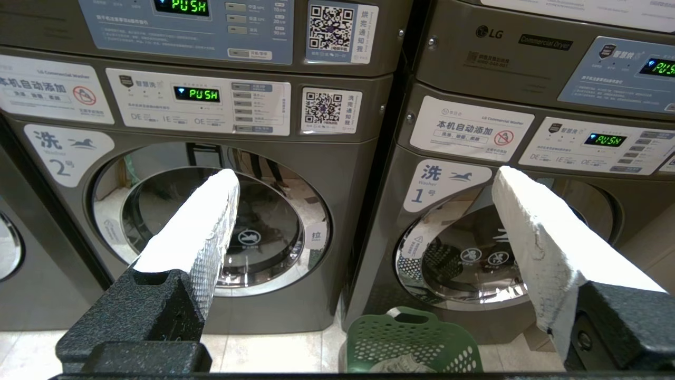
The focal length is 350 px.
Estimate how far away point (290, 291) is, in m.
1.037
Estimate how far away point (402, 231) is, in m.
0.832
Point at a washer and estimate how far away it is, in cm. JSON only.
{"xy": [50, 283], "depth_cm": 96.6}
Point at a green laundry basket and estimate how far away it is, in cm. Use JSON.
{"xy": [383, 338], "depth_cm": 108.9}
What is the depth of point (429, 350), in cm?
113.8
